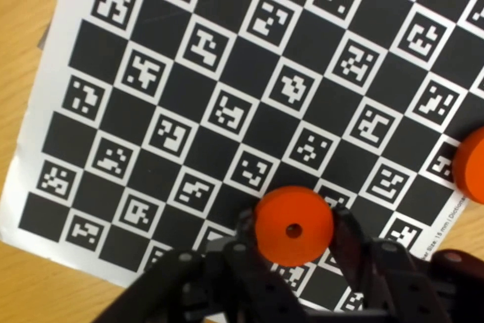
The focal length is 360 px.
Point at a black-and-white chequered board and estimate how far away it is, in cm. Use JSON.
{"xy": [209, 102], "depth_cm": 15.7}
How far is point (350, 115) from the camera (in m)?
0.159
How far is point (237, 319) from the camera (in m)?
0.110
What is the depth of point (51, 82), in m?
0.154
